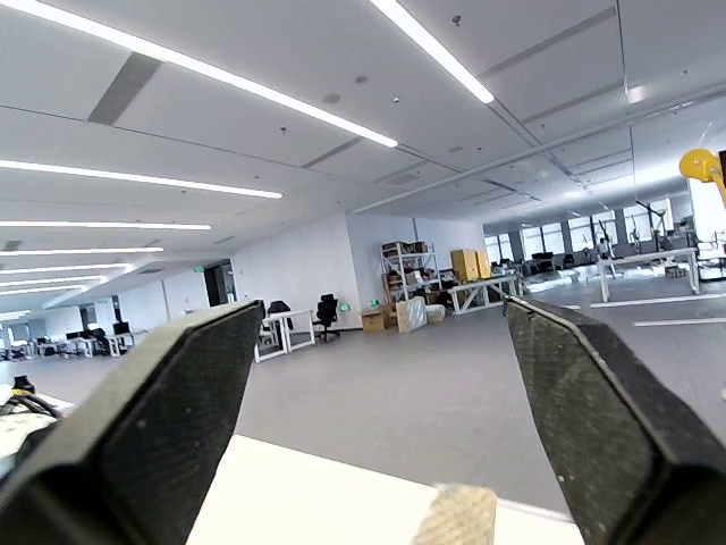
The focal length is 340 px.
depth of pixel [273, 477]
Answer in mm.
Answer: approx. 588 millimeters
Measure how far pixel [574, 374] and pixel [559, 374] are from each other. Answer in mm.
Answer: approx. 5 millimeters
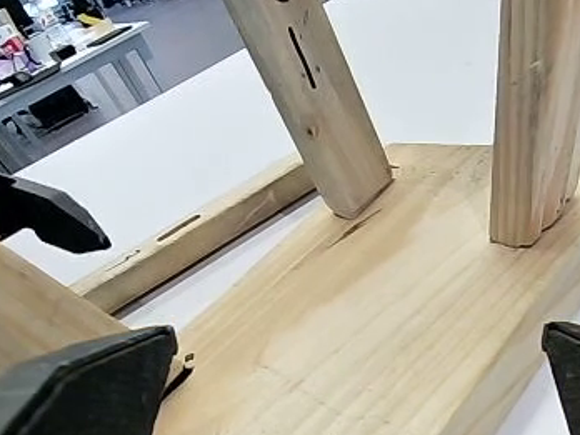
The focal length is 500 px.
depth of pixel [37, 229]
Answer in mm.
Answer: approx. 262 millimeters
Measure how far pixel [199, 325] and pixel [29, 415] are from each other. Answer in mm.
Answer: approx. 171 millimeters
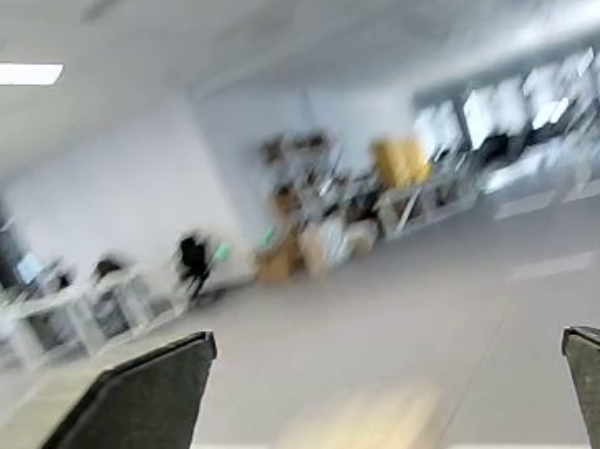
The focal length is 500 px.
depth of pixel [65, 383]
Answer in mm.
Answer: approx. 70 millimeters
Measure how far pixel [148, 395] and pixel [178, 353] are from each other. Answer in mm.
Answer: approx. 12 millimeters
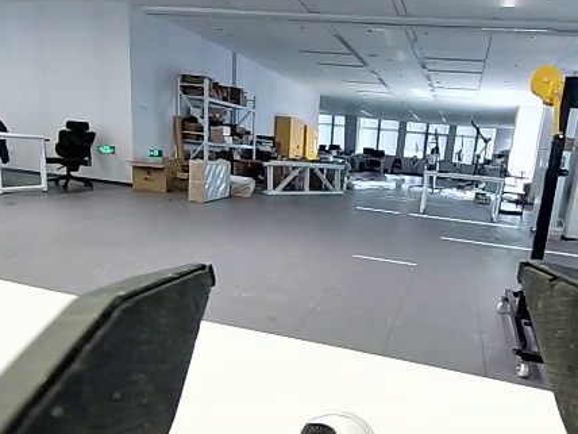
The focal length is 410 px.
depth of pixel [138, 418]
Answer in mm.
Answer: approx. 72 millimeters
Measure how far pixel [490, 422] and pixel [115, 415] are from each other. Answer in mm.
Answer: approx. 327 millimeters
